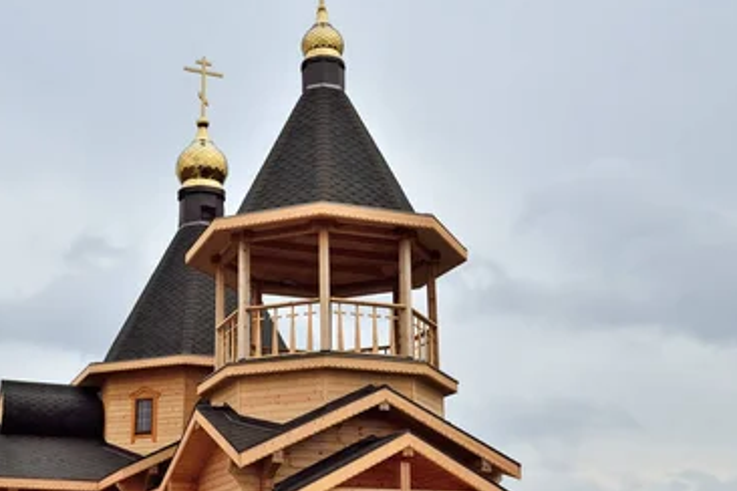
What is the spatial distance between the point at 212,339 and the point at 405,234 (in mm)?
7050

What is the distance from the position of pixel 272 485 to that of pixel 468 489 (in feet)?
8.87

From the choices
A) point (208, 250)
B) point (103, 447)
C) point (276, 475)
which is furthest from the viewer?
point (103, 447)

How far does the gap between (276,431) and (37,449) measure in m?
8.62

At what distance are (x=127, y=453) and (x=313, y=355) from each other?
7.84 meters

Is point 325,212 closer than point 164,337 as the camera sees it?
Yes

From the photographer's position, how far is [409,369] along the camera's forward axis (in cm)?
1657

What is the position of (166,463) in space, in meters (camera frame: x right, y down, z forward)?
(-3.69, 3.98, 19.66)

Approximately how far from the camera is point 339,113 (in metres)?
19.5

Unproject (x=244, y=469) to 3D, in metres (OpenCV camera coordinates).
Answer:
(-1.72, 3.12, 15.02)

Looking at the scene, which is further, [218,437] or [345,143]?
[345,143]

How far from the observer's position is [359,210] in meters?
16.6

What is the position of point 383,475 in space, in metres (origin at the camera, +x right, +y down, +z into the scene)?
(0.21, 3.27, 15.46)

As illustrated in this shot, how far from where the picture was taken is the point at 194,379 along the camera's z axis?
2253 cm

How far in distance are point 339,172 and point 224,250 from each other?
2.40 metres

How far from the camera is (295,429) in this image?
48.5 ft

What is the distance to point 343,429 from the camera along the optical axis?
1586 cm

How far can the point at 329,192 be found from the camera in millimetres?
17209

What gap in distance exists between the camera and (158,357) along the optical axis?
74.3 ft

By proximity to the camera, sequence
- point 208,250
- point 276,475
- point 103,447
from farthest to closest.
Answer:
point 103,447, point 208,250, point 276,475

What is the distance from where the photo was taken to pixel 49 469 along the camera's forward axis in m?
20.8

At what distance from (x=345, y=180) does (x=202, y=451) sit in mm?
4881

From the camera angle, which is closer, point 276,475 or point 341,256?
point 276,475
